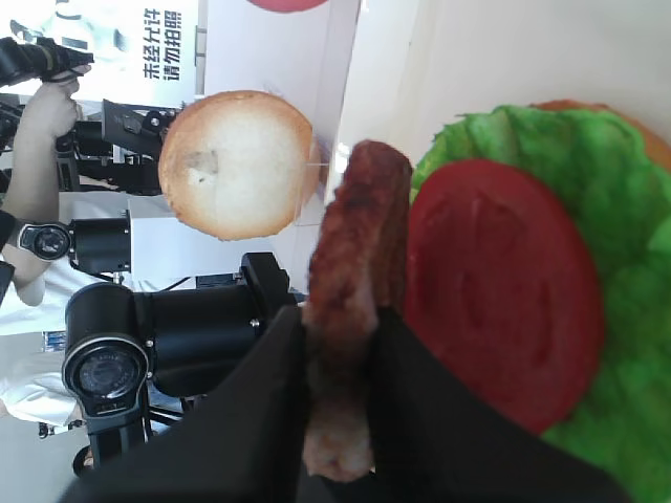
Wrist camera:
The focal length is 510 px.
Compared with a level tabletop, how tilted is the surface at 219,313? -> approx. 82 degrees
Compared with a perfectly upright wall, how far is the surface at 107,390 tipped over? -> approx. 0 degrees
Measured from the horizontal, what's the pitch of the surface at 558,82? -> approx. 0 degrees
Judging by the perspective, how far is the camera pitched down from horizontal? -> approx. 25 degrees
